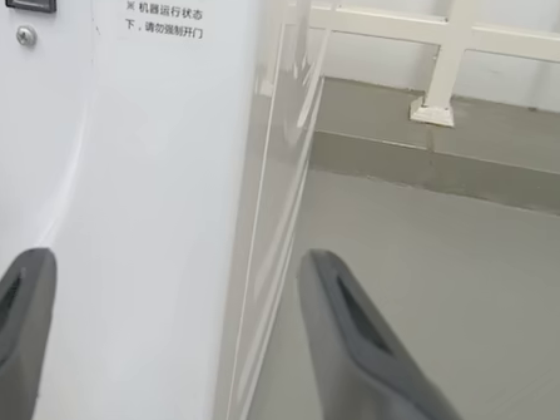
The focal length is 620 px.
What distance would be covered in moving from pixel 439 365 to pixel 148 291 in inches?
21.94

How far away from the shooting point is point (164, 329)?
29.0 cm

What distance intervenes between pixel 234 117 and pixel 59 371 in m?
0.19

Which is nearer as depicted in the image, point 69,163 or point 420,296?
point 69,163

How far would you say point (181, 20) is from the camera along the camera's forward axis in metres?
0.21

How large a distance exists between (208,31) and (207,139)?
4.1 centimetres

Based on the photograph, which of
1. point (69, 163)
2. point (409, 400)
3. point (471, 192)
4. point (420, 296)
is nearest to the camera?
point (409, 400)

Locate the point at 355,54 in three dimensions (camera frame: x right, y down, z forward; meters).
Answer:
(0.137, -0.301, 1.237)

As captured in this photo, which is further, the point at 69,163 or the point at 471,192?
the point at 471,192

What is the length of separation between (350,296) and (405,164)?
1.03 metres

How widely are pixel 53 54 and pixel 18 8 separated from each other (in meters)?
0.02

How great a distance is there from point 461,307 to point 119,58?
28.43 inches

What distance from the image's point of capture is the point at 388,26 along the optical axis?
45.46 inches

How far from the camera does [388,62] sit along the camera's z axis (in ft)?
4.05

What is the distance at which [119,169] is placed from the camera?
0.25m

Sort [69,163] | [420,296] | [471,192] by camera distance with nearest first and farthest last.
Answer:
[69,163] < [420,296] < [471,192]

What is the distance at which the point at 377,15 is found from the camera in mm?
1152

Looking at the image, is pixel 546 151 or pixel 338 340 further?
pixel 546 151

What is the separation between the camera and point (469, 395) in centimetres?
72.7

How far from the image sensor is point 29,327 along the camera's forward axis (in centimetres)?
8.5

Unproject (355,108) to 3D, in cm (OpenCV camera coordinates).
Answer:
(13.2, -19.0, 119.7)

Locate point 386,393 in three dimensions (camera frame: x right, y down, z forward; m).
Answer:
(0.013, 0.023, 0.080)

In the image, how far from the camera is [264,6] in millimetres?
212
